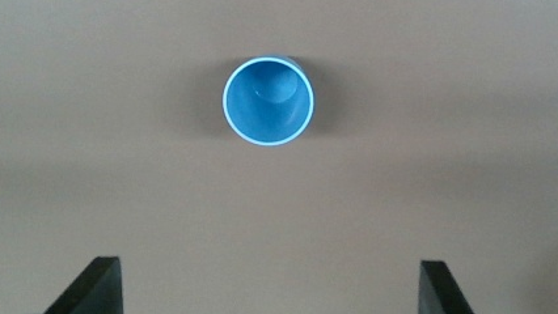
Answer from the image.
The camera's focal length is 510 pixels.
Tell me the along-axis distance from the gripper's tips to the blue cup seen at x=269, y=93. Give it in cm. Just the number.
38.5

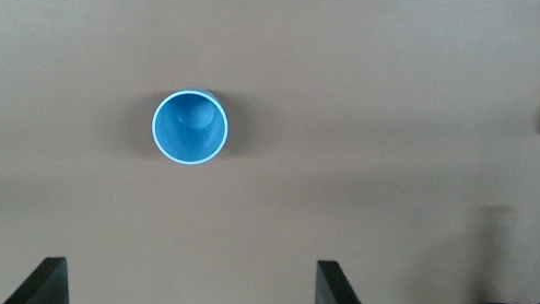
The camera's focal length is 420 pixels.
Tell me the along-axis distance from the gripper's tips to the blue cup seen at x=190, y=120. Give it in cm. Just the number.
38.5

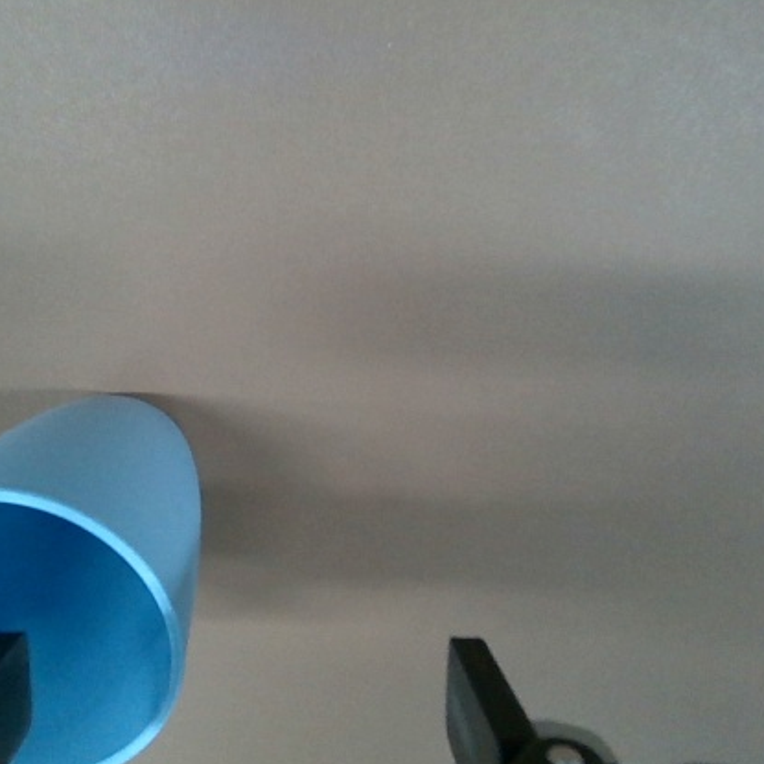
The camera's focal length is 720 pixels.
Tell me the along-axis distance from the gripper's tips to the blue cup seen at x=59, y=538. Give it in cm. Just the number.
8.5

